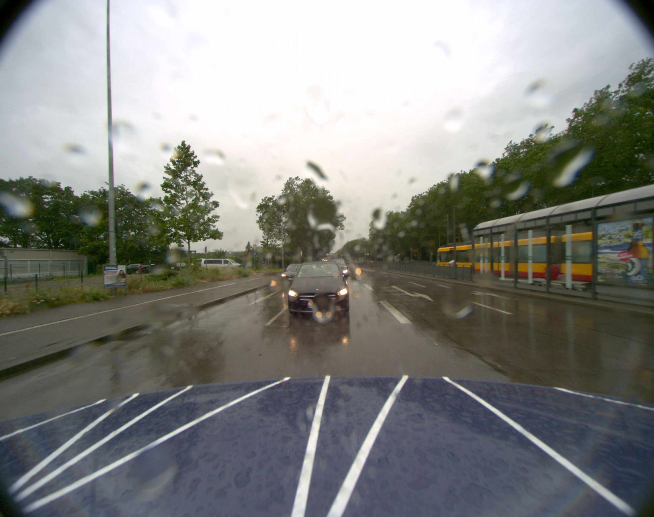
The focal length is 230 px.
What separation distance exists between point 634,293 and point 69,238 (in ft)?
202

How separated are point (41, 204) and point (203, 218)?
4744 cm

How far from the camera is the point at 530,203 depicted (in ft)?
136

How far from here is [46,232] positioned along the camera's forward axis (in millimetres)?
42369

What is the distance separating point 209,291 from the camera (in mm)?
11927

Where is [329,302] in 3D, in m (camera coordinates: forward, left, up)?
(6.05, -0.04, -1.09)

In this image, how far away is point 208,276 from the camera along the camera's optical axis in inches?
651

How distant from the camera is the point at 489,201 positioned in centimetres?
3547

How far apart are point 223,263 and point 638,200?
33.3 meters

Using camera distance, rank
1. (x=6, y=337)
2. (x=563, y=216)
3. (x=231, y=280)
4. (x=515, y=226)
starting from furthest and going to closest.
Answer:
1. (x=231, y=280)
2. (x=515, y=226)
3. (x=563, y=216)
4. (x=6, y=337)

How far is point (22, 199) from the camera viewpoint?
122ft

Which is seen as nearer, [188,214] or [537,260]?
[537,260]

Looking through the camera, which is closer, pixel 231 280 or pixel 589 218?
pixel 589 218

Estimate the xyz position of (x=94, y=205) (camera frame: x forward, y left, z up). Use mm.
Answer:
(39996, 40629, 9682)

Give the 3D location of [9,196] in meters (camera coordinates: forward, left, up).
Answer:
(36.60, 50.73, 10.22)

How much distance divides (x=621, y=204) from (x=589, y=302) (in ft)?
9.73

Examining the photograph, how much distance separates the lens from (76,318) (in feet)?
21.2

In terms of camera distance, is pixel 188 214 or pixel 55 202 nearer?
pixel 188 214

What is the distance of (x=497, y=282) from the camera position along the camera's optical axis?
1251cm

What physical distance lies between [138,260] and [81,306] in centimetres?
4096

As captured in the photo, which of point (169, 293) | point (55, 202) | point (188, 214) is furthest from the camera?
point (55, 202)

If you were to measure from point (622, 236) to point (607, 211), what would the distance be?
84 centimetres

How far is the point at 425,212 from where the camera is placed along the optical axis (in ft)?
185
